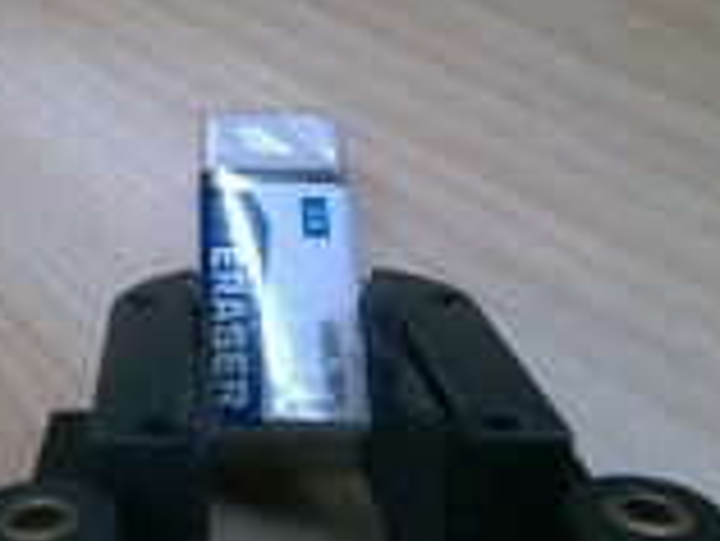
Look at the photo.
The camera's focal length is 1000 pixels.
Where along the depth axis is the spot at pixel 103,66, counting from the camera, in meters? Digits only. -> 0.140
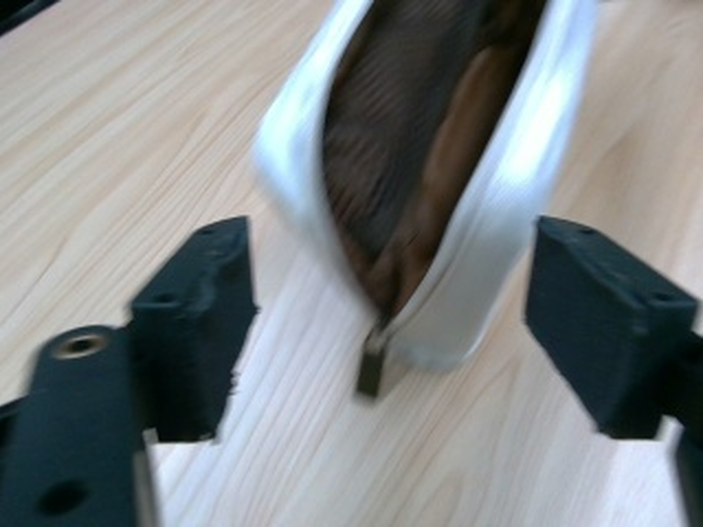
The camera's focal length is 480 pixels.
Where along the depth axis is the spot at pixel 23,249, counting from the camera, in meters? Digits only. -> 0.256
